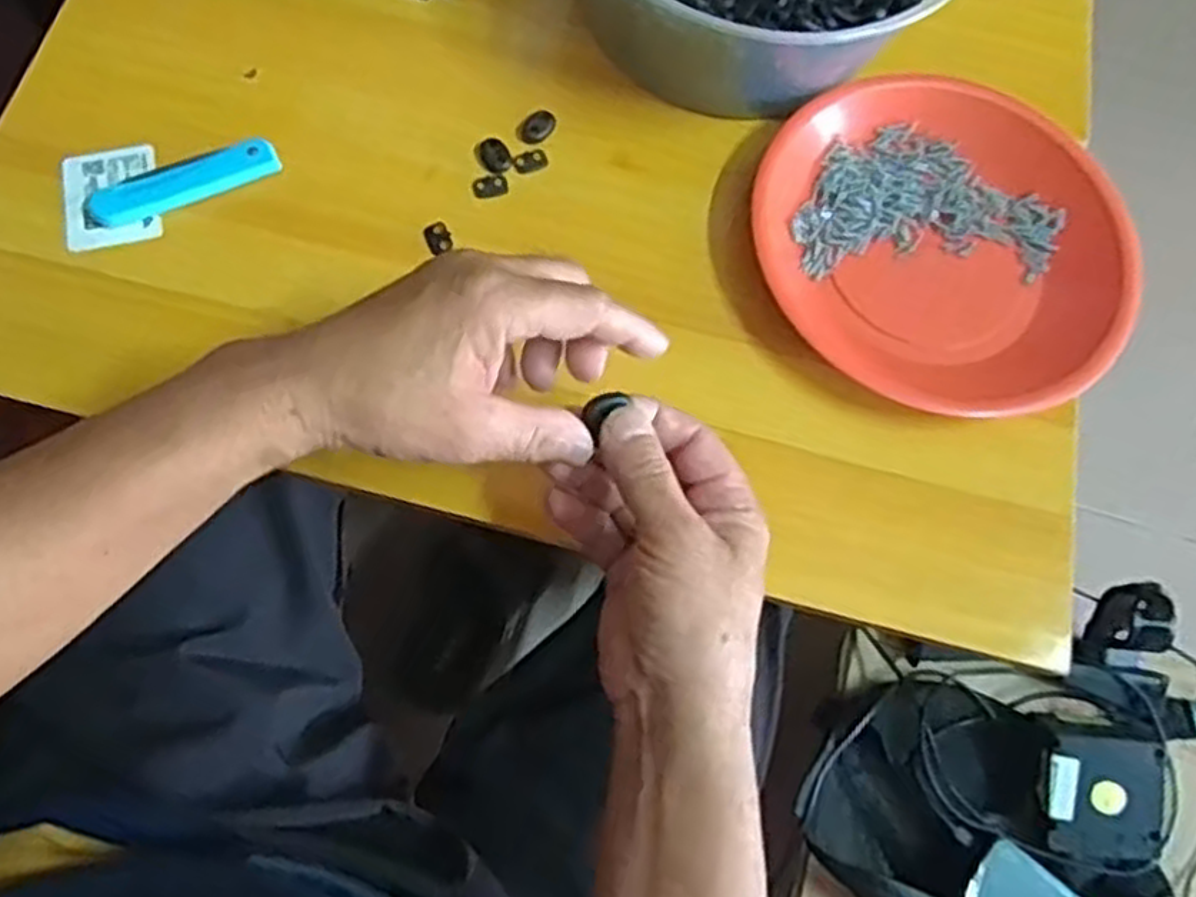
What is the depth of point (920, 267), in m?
0.47
